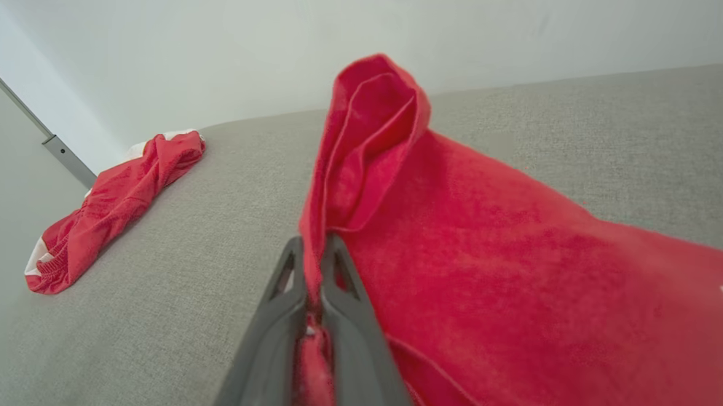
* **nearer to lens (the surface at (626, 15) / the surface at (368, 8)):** the surface at (626, 15)
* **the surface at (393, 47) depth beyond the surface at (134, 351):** 297 millimeters
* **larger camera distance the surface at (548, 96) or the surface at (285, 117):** the surface at (285, 117)
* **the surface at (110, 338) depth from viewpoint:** 263 millimeters
